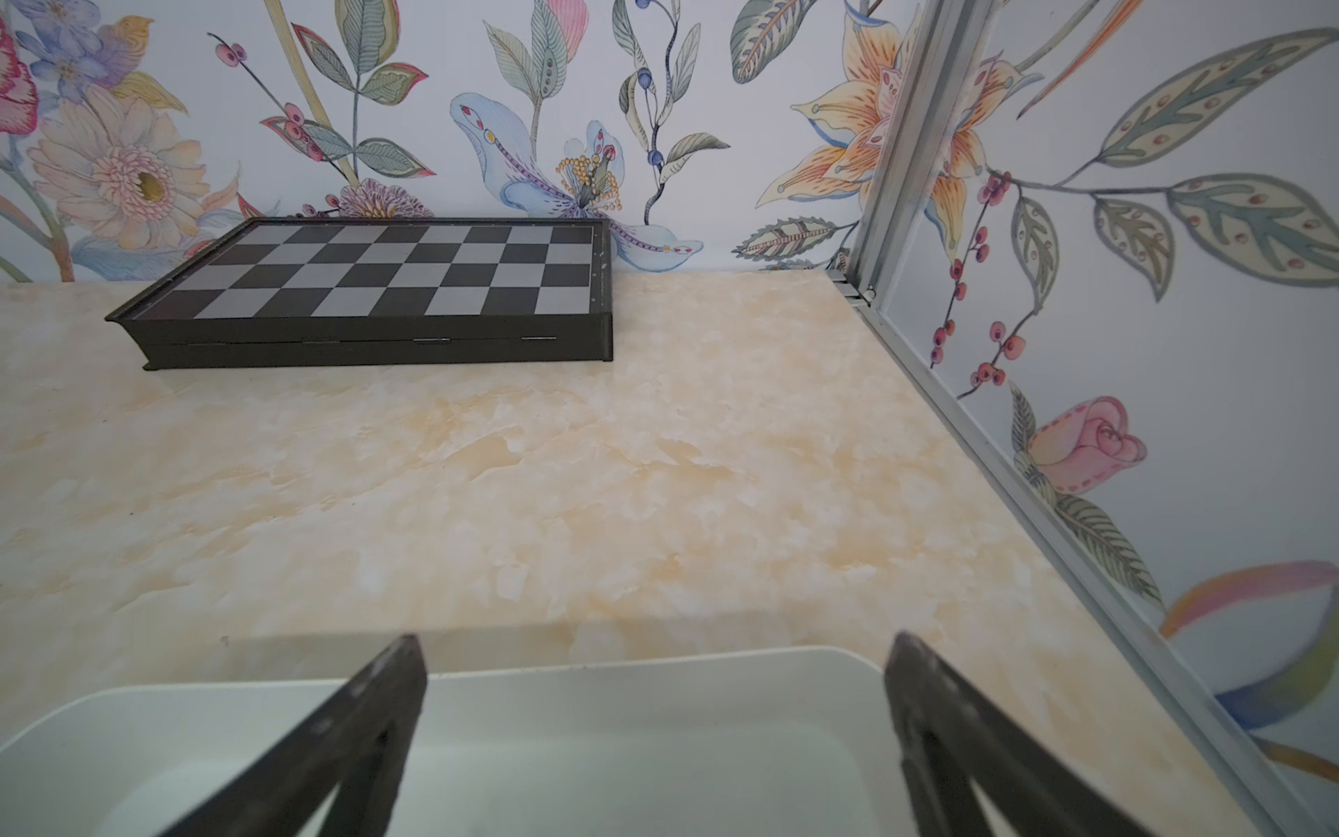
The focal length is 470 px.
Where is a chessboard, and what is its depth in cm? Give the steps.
Pixel: (304, 291)
Endpoints: (140, 294), (609, 286)
Size in the image = sqrt((609 - 140)^2 + (294 - 286)^2) = 469 px
True size ≈ 31.9 cm
Depth = focal length * true size / size in the image = 470 * 31.9 / 469 = 32.0 cm
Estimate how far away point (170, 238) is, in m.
0.422
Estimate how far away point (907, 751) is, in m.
0.094
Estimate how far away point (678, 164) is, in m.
0.420
